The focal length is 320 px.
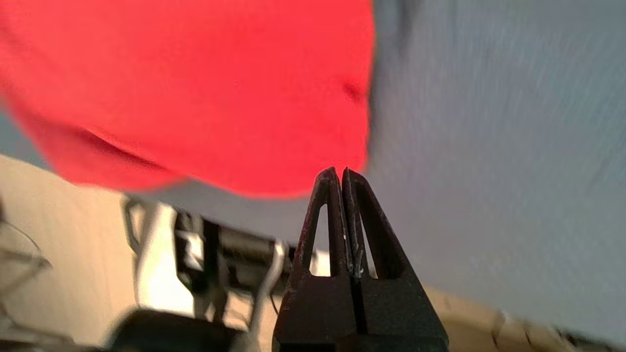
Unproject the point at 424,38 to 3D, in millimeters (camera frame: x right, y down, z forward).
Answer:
(58, -72, 163)

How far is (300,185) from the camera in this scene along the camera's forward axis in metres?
0.18

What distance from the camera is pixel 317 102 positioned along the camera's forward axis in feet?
0.53

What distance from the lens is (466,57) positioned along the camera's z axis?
0.16 meters

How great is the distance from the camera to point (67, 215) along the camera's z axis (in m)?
1.08

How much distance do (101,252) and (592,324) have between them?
52.16 inches

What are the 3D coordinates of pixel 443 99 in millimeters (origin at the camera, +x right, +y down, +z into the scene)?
(72, -44, 175)

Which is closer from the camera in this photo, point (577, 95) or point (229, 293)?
point (577, 95)

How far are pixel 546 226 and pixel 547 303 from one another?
0.08 m

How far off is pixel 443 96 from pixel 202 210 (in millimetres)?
205

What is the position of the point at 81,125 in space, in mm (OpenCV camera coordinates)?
(-139, -31, 186)

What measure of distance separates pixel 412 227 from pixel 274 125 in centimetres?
12.4

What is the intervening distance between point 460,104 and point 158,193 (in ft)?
0.77

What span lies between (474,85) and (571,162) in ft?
0.25

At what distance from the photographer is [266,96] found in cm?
16.4

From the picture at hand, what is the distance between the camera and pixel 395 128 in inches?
7.35

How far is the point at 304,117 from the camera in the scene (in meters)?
0.17

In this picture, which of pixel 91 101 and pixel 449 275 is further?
pixel 449 275

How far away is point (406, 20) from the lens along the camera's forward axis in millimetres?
162

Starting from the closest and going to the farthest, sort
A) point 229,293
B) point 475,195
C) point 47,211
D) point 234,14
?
point 234,14, point 475,195, point 229,293, point 47,211

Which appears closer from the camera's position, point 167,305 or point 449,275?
point 449,275

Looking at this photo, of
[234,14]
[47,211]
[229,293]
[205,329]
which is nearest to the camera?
[234,14]

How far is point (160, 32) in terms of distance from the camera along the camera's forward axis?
15.5 centimetres
